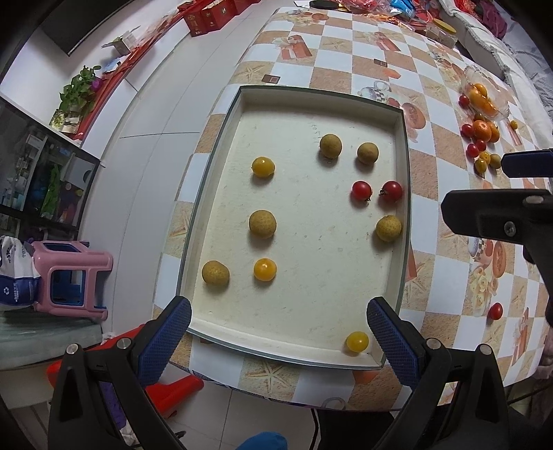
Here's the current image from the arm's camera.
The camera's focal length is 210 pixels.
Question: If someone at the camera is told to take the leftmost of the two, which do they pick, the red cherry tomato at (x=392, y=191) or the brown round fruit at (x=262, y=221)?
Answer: the brown round fruit

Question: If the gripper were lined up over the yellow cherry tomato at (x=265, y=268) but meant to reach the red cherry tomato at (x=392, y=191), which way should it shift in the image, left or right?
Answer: right

